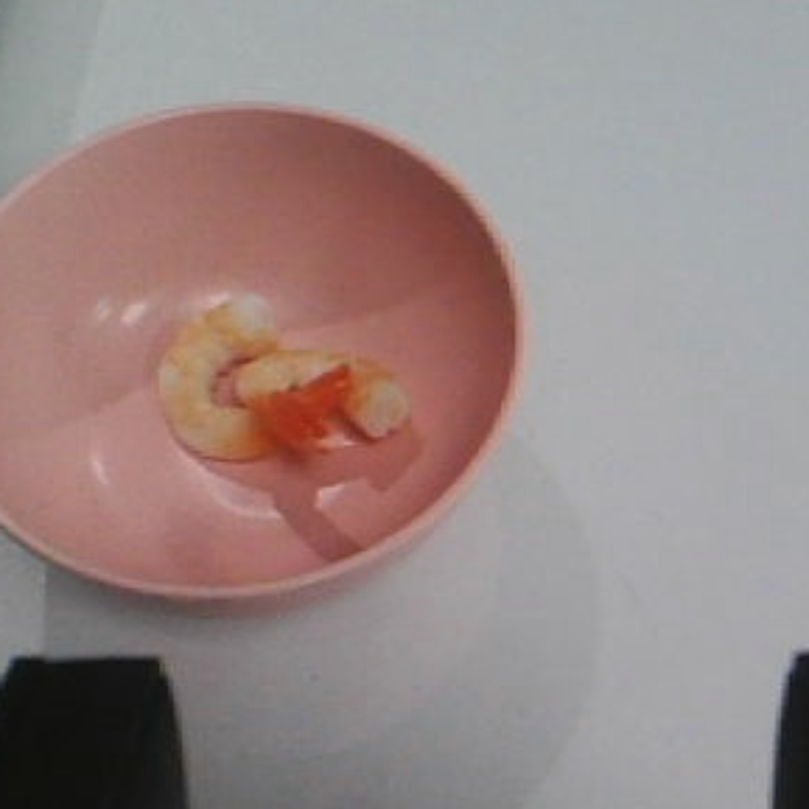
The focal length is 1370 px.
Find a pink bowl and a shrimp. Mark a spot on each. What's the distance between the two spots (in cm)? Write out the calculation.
Pink bowl: pixel (186, 208), depth ≈ 35.6 cm
Shrimp: pixel (236, 331), depth ≈ 35.7 cm
Gap across the image ≈ 3.4 cm
Depth gap = 35.7 − 35.6 = 0.1 cm
Total distance = √(gap across the image² + depth gap²) = √(3.4² + 0.1²) = 3.4 cm
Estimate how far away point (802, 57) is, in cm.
44.3
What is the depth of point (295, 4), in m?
0.450
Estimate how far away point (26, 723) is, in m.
0.099
